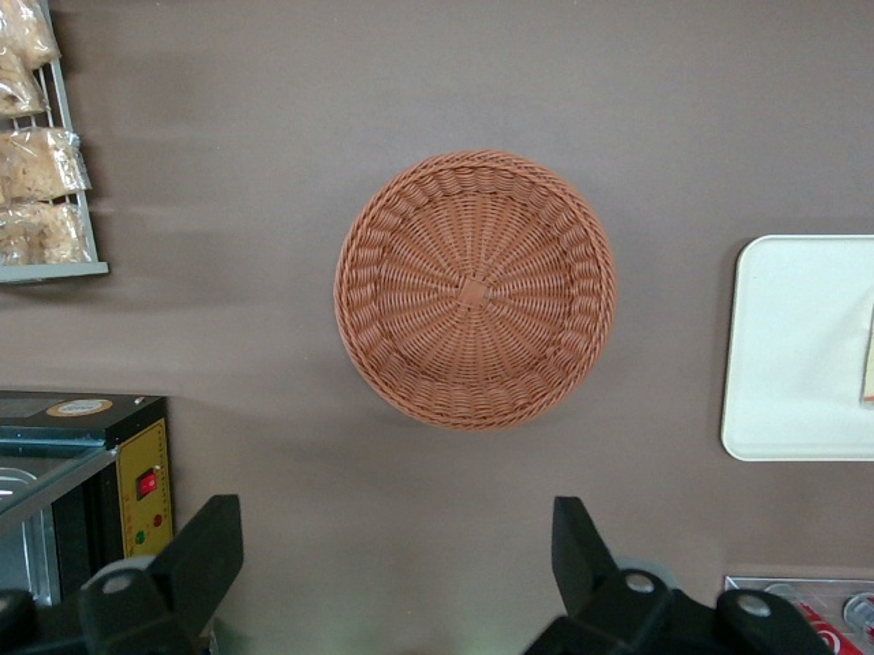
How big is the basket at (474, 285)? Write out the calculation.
Actual size ≈ 29.3 cm
Edges: (375, 390), (574, 191)
Size in the image = √((574 - 375)² + (390 - 191)²) = 281 px
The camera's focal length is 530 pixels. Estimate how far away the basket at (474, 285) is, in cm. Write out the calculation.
Depth = focal length × actual size / size in the image = 530 × 29.3 / 281 = 55.3 cm
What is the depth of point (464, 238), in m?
0.588
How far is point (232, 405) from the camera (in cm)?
63.7
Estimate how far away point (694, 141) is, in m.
0.576
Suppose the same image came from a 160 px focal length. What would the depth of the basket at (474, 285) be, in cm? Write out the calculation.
Depth = focal length × actual size / size in the image = 160 × 29.3 / 281 = 16.7 cm
